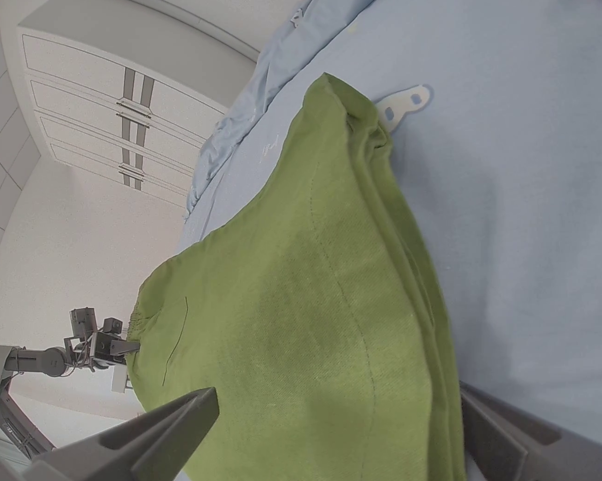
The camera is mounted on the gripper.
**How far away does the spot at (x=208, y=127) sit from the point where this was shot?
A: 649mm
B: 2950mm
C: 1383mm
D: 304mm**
C

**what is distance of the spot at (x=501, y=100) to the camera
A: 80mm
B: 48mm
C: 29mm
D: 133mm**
A

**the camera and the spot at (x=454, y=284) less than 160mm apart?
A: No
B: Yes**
B

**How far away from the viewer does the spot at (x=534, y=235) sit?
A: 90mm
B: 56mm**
B

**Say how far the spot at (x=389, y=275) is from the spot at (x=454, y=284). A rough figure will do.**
27mm

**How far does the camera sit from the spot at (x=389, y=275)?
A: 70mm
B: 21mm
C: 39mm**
A

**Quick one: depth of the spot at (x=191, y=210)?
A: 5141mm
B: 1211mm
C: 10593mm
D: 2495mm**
B

